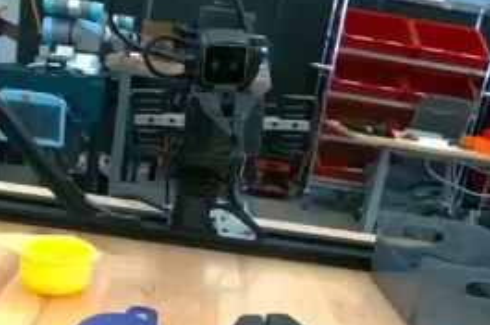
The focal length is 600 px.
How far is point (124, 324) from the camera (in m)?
0.431
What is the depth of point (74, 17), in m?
2.480
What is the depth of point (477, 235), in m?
0.723
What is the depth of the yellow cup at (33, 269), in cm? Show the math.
True size ≈ 5.5 cm
Endpoints: (33, 235), (33, 290)
Apparent size = 290 - 235 = 55 px
Distance = focal length * true size / apparent size = 600 * 5.5 / 55 = 60.0 cm
